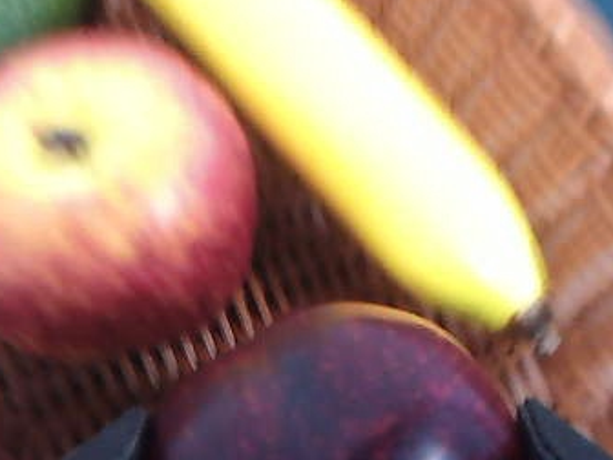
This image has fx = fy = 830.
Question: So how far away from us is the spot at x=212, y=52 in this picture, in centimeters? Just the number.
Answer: 20.6

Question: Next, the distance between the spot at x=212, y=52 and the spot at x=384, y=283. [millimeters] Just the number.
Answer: 76

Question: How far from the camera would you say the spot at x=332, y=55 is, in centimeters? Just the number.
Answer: 20.5

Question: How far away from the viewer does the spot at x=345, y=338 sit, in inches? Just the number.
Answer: 4.3

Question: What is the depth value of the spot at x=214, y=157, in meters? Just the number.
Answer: 0.175

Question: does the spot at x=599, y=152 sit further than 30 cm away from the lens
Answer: No

